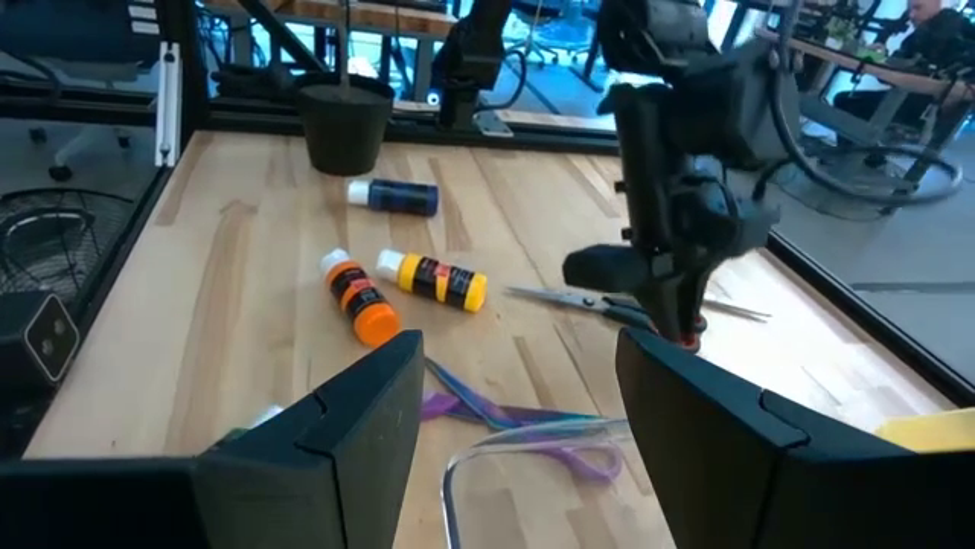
If the next step is grabbing the yellow paint bottle at pixel x=431, y=279, which way, right or left in the camera image, should the gripper head?
=> Left.
If you crop this photo from the top edge downward, is the purple scissors the last of the two to be cut away, compared with the yellow paint bottle at pixel x=431, y=279?
=> Yes.
